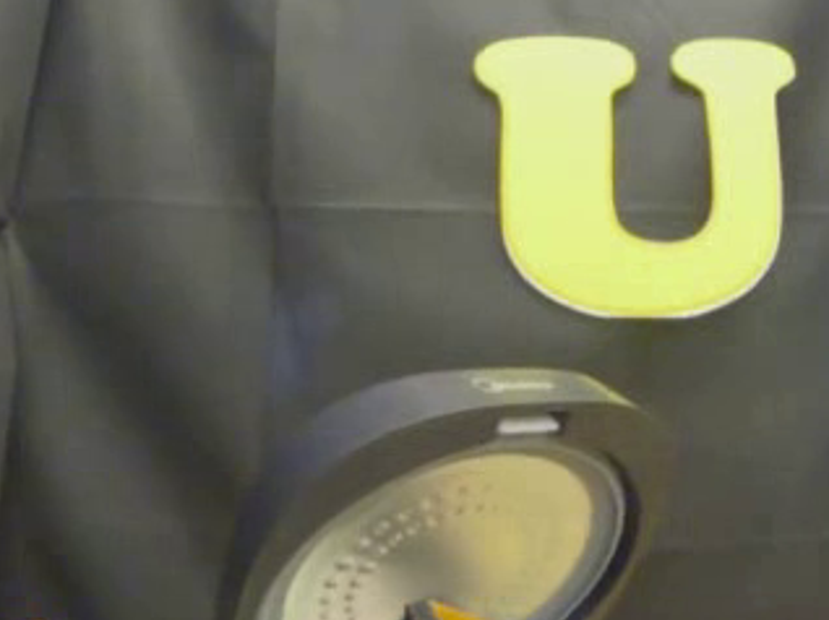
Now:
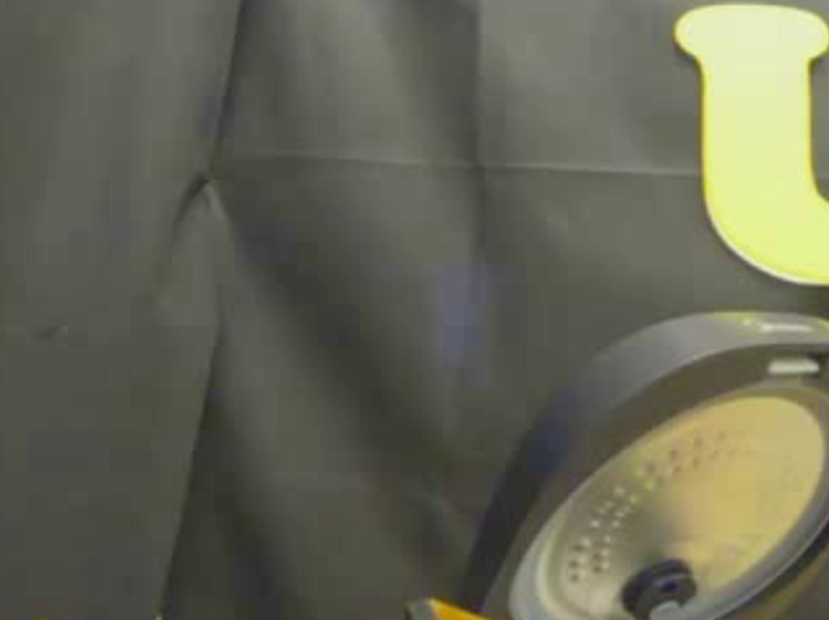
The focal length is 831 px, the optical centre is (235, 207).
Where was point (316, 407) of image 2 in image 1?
[118, 448]
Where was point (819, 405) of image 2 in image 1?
[570, 459]
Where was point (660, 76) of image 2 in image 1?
[459, 111]
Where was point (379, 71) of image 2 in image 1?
[173, 110]
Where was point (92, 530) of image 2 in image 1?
out of view
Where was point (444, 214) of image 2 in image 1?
[236, 254]
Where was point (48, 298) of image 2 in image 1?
out of view
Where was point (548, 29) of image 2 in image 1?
[345, 66]
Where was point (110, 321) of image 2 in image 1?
out of view
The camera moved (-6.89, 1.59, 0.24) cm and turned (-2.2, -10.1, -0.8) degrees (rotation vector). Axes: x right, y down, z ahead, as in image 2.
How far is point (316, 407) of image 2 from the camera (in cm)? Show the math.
In image 1: (118, 448)
Lens distortion: too large to triangulate
Depth by eye ~ 93.1 cm
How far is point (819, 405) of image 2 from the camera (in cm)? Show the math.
In image 1: (570, 459)
Lens distortion: too large to triangulate
Depth by eye ~ 34.8 cm
